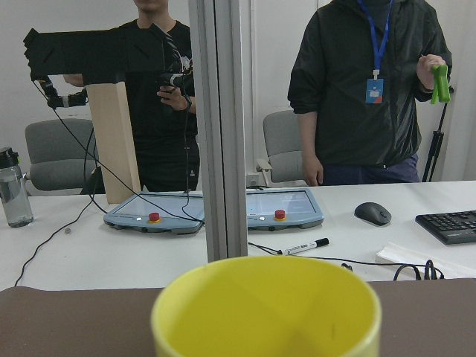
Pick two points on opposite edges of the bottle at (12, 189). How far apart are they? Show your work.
Actual size ≈ 23.6 cm
Edges: (2, 148), (21, 226)
Apparent size = sqrt((21 - 2)^2 + (226 - 148)^2) = 80 px
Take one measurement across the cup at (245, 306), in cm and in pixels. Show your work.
Actual size ≈ 6.9 cm
Edges: (153, 306), (380, 306)
Apparent size = 380 - 153 = 227 px
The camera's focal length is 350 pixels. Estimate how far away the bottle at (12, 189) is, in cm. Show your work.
Depth = focal length * actual size / apparent size = 350 * 23.6 / 80 = 103.2 cm
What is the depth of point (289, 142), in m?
2.122
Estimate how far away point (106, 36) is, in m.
1.026
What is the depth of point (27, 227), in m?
1.033
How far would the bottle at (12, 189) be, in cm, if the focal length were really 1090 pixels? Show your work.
Depth = focal length * actual size / apparent size = 1090 * 23.6 / 80 = 321.6 cm
